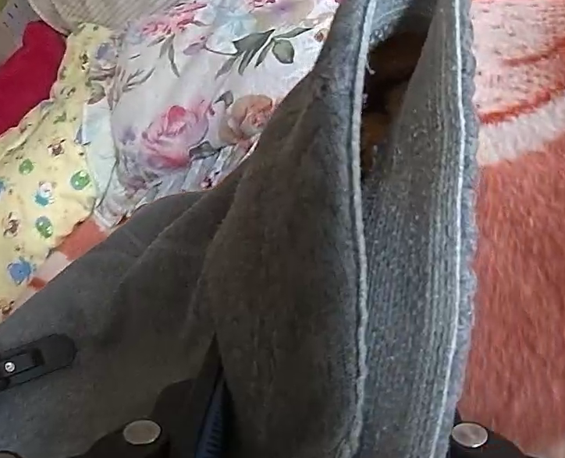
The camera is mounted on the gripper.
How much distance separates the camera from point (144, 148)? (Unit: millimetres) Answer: About 517 millimetres.
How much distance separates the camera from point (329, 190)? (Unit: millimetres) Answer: About 85 millimetres.
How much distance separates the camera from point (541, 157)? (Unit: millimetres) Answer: About 248 millimetres.
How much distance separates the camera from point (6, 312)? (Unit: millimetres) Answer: About 543 millimetres.
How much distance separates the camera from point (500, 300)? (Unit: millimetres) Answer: About 213 millimetres.
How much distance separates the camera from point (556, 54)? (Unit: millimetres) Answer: About 290 millimetres.
